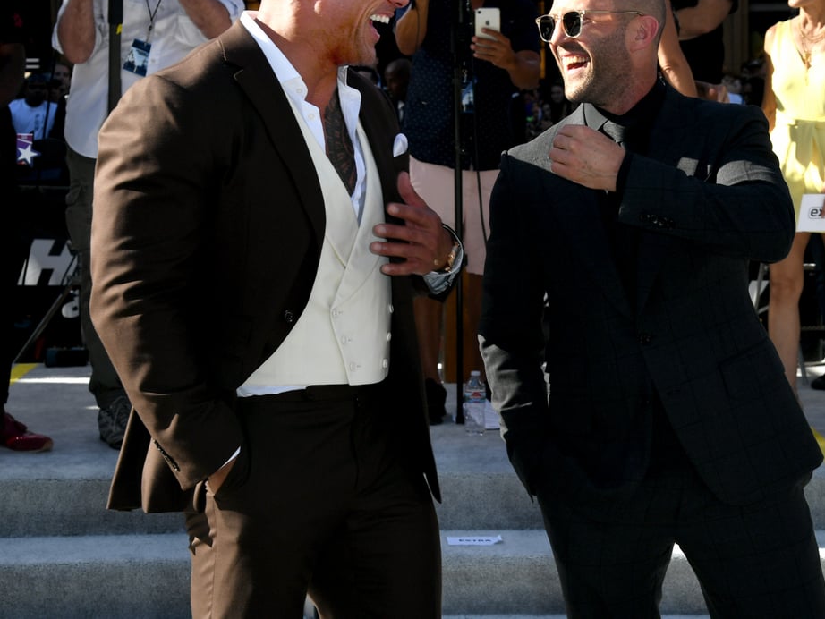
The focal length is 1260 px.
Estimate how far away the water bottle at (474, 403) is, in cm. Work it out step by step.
Edges: (476, 370), (473, 428)
Real size ≈ 23.8 cm
Apparent size = sqrt((476 - 473)^2 + (428 - 370)^2) = 58 px
Depth = focal length * real size / apparent size = 1260 * 23.8 / 58 = 517.0 cm
